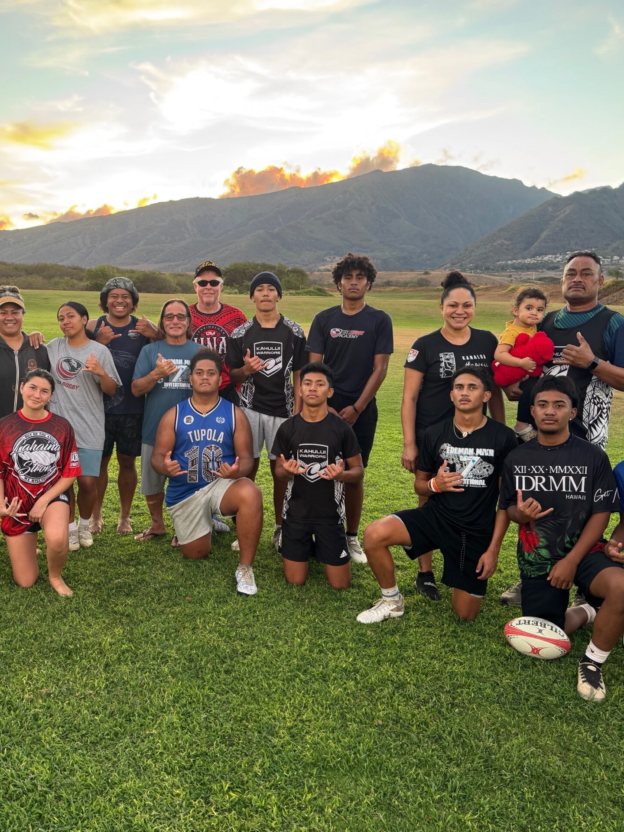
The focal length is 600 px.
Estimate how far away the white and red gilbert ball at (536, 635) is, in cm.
364.8
